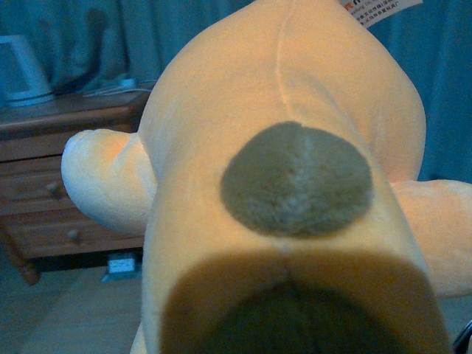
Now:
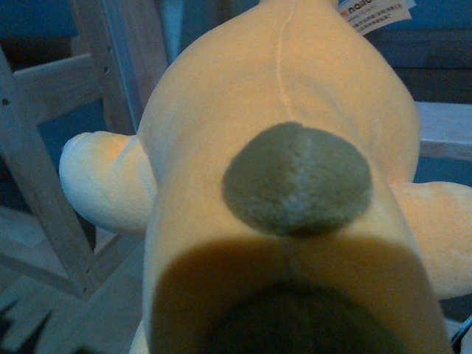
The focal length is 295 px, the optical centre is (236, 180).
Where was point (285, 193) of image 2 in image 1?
moved
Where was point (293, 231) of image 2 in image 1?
moved
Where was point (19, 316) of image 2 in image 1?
out of view
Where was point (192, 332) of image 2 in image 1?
moved
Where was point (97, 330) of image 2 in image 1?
out of view
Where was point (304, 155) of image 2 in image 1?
moved
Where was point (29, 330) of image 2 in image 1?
out of view
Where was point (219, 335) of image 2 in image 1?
moved
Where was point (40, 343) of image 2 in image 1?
out of view
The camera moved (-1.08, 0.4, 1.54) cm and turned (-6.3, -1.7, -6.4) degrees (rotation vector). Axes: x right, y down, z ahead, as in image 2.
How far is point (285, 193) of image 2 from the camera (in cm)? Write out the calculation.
In image 1: it moved, so can't triangulate
Depth ≈ 7.3 cm
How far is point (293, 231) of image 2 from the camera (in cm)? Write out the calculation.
In image 1: it moved, so can't triangulate
Depth ≈ 7.3 cm
